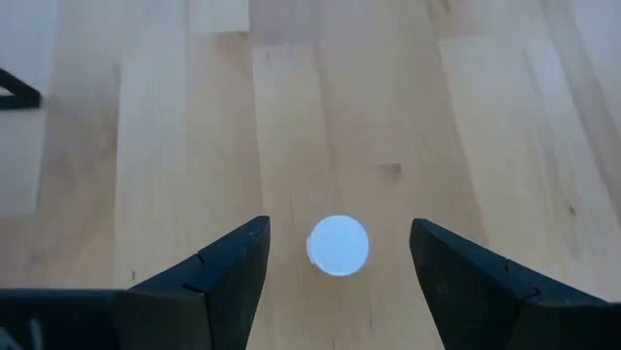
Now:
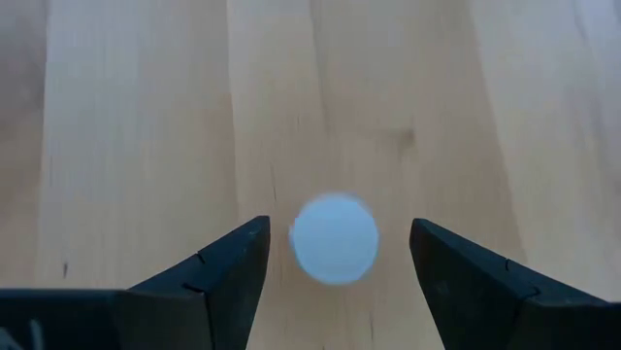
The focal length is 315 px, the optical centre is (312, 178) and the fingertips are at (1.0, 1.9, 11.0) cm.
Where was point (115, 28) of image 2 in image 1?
[170, 88]
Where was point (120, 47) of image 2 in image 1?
[174, 102]
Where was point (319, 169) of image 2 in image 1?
[326, 196]
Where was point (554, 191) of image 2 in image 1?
[517, 211]
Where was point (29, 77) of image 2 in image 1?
[105, 130]
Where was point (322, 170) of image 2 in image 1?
[329, 197]
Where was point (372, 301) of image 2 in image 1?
[371, 302]
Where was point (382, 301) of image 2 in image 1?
[380, 301]
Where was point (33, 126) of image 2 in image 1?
[109, 167]
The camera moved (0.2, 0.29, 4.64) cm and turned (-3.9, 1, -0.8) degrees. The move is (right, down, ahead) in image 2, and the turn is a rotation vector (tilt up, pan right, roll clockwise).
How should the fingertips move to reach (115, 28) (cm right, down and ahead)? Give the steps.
Same point in image 1: (170, 88)
Lens distortion: small
With the camera's turn undone = (170, 88) rotated by (3.9, -1, 0.8) degrees = (161, 61)
Shift in x = 161 - 115 = 46 px
Pixels from centre = 161 - 312 = -151 px
Depth = (focal length × move right - pixels from centre × move ahead) / shift = (315 × 0.2 - (-151) × 4.64) / 46 = (63 - (-700.64)) / 46 = 763.64 / 46 = 16.6 cm
Right of the camera ≈ -10.5 cm
Down from the camera ≈ -8.0 cm
From the fingertips = (right, down, depth) - fingertips = (-10.5, -8.0, 16.6) - (1.0, 1.9, 11.0) = (-11.5, -9.9, 5.6) cm
Between the fingers? no
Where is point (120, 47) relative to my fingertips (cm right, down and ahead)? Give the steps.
Same point in image 1: (174, 102)
Lens distortion: small
With the camera's turn undone = (174, 102) rotated by (3.9, -1, 0.8) degrees = (166, 76)
Shift in x = 166 - 120 = 46 px
Pixels from centre = 166 - 312 = -146 px
Depth = (focal length × move right - pixels from centre × move ahead) / shift = (315 × 0.2 - (-146) × 4.64) / 46 = (63 - (-677.44)) / 46 = 740.44 / 46 = 16.1 cm
Right of the camera = (x - centre x) × depth / focal length = (120 - 312) × 16.1 / 315 = -9.8 cm
Down from the camera = (y - centre y) × depth / focal length = (47 - 178) × 16.1 / 315 = -6.7 cm
From the fingertips = (right, down, depth) - fingertips = (-9.8, -6.7, 16.1) - (1.0, 1.9, 11.0) = (-10.8, -8.6, 5.1) cm
Between the fingers? no
